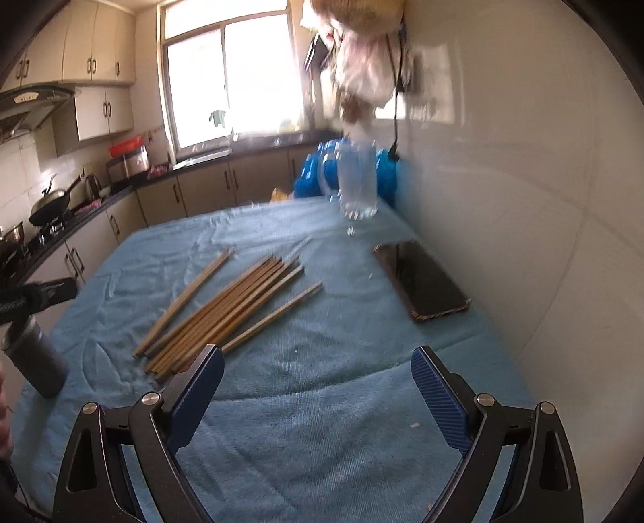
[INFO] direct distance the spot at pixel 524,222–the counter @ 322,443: 0.373 m
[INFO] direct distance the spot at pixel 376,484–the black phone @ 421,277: 0.246 m
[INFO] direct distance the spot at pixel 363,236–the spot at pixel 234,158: 1.258 m
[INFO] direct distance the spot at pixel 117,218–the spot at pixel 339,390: 1.616 m
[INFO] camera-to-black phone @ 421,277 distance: 0.300 m
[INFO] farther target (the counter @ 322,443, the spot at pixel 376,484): the counter @ 322,443
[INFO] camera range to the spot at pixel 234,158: 1.322 m
